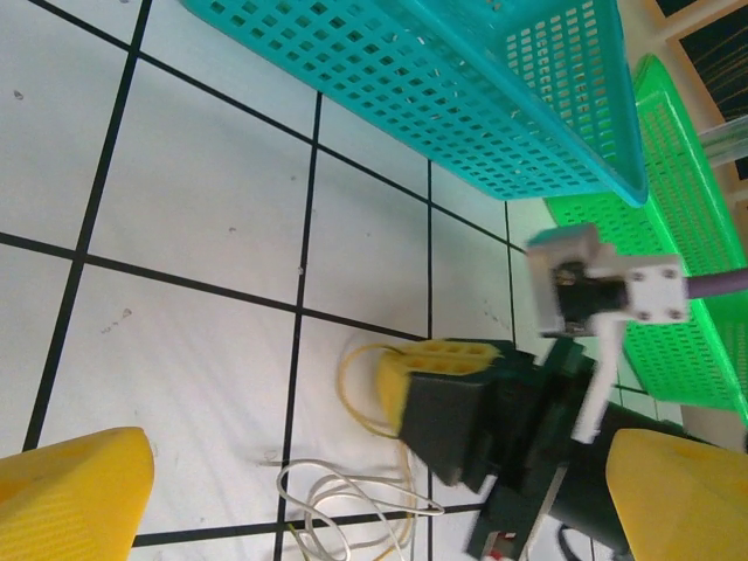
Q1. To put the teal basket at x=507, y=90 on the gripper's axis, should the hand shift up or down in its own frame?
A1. Up.

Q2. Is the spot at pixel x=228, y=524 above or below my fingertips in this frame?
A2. Below.

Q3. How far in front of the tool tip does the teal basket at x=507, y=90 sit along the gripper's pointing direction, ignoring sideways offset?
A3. About 0.166m.

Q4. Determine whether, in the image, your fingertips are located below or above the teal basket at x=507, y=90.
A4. Below.

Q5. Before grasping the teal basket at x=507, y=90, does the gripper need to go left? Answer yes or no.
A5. No.

